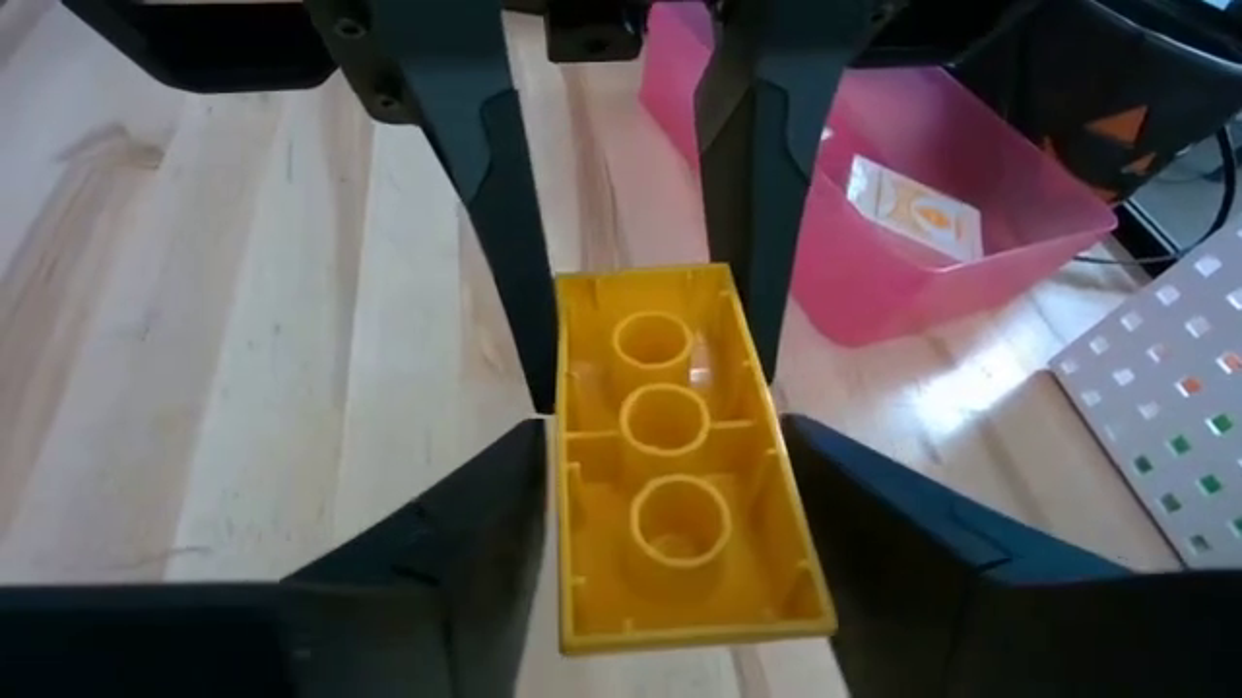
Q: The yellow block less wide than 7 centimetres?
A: yes
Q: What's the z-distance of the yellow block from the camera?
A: ~7.5 centimetres
